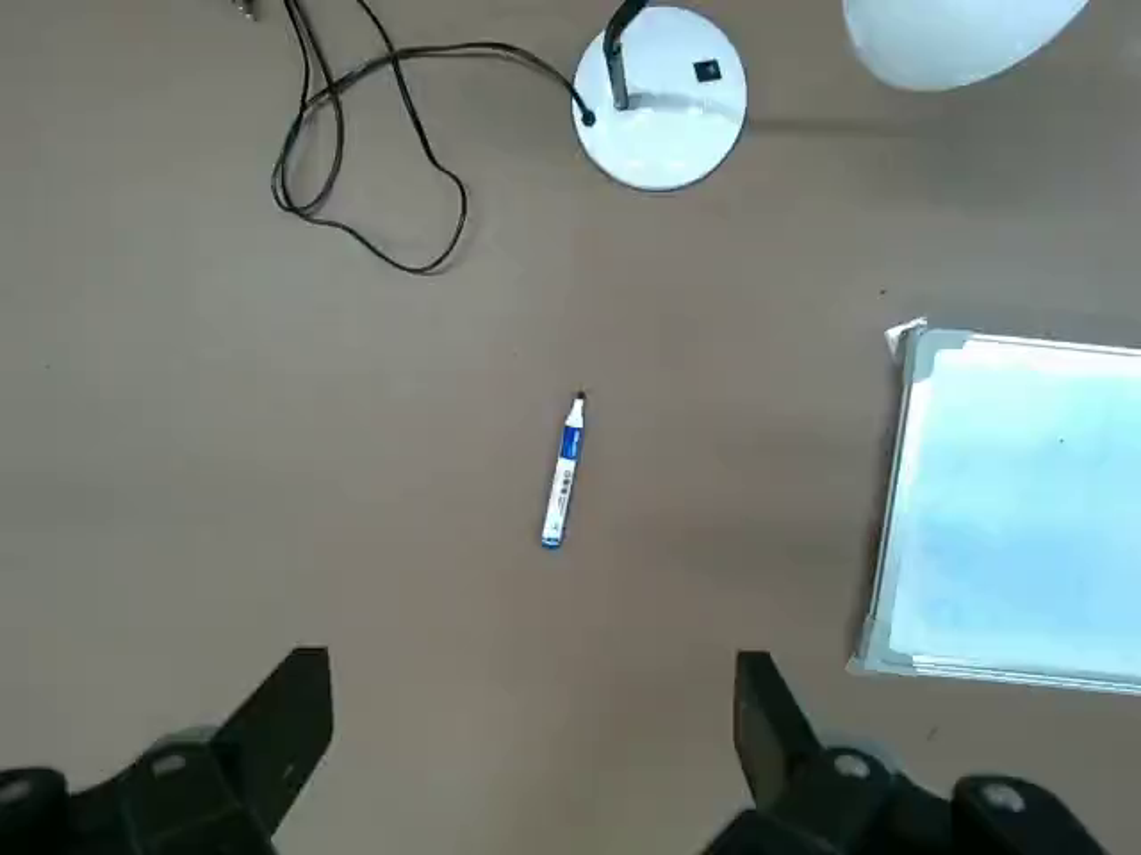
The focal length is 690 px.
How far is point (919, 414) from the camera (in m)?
0.575
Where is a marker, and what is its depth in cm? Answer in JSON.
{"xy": [562, 471], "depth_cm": 58.6}
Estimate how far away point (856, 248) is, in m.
0.569
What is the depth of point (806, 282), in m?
0.574
